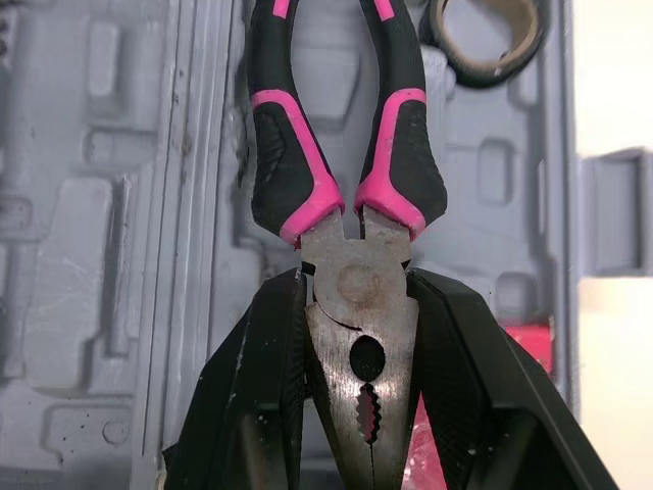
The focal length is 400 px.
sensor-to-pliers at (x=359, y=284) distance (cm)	8.6
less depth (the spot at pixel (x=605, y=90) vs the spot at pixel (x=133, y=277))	spot at pixel (x=133, y=277)
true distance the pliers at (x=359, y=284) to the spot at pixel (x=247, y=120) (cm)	7.1
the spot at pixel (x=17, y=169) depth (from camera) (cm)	12.9
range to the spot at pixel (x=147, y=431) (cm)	11.1
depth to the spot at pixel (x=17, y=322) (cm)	12.1
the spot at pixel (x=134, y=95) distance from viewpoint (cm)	13.2
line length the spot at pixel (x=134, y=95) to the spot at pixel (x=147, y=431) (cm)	10.5
